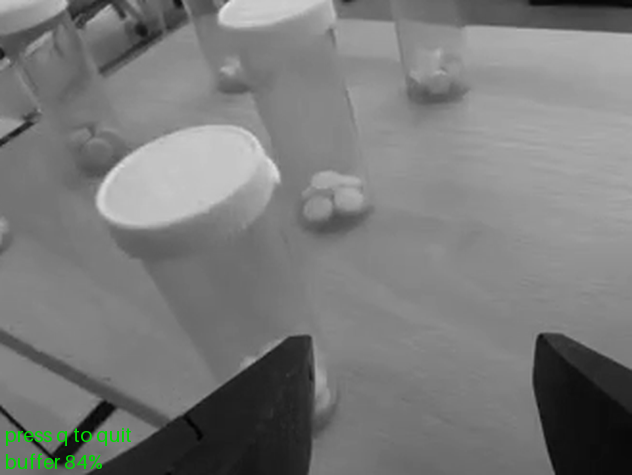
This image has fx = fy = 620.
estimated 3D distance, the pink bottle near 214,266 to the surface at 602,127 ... 5.3in.
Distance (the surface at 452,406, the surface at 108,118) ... 6.6in.
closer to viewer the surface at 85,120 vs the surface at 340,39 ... The surface at 85,120.
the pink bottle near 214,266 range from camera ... 3.8in.
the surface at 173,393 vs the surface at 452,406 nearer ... The surface at 452,406.
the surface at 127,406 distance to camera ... 6.1in.
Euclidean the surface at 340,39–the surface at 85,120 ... 4.4in.
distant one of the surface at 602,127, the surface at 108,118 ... The surface at 108,118.
